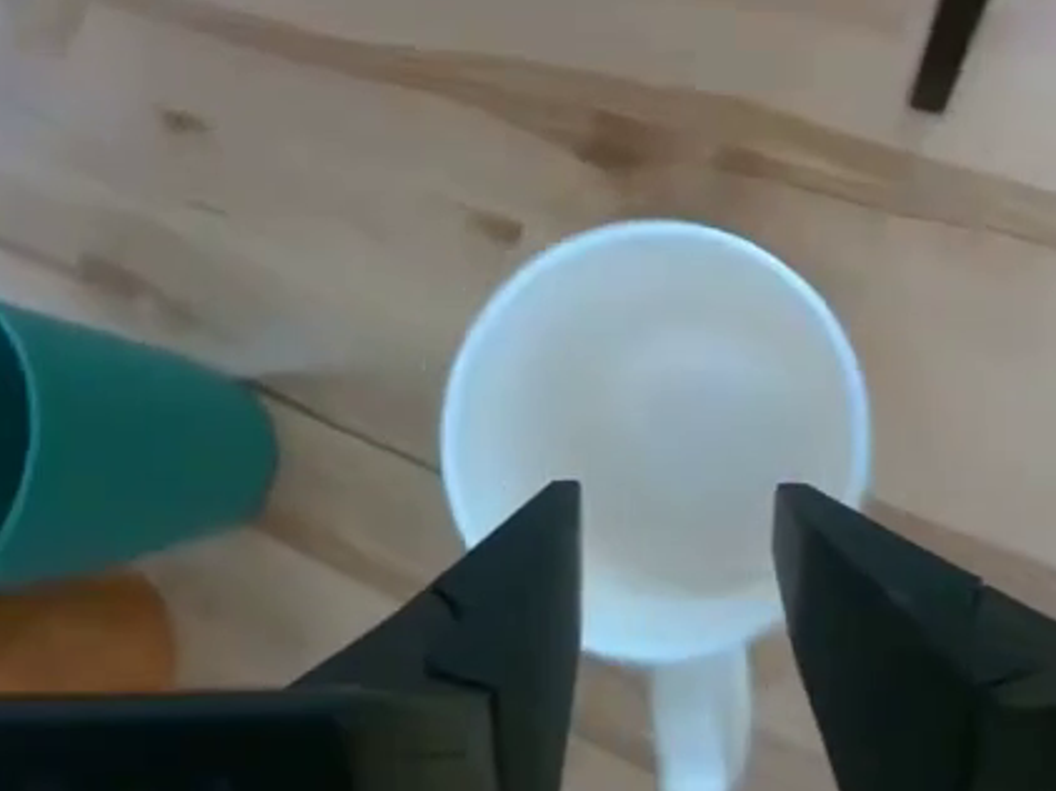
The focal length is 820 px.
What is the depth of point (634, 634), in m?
0.166
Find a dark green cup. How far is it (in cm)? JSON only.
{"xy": [43, 446], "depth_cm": 18.8}
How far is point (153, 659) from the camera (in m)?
0.279
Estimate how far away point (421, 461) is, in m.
0.273
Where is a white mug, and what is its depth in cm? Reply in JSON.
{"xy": [656, 379], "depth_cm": 18.4}
